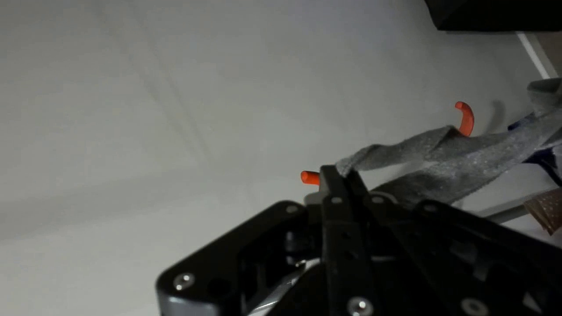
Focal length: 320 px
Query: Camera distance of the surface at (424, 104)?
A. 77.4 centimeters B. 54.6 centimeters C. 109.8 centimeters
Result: C
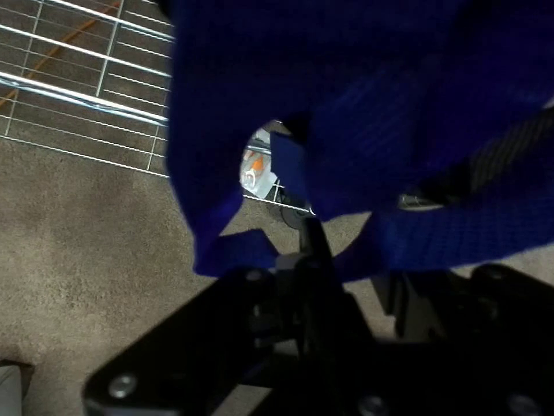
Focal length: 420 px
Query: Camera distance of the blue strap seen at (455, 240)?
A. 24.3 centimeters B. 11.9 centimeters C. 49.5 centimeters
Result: B
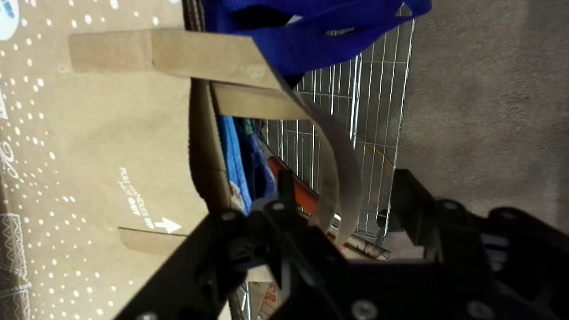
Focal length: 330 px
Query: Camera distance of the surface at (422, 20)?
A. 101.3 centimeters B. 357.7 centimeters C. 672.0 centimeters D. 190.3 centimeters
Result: A
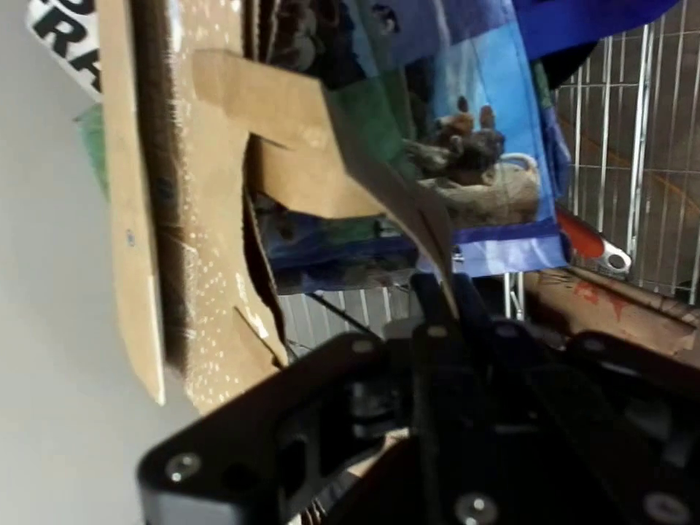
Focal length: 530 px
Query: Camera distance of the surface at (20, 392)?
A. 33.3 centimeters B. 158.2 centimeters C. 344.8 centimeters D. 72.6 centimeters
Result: D
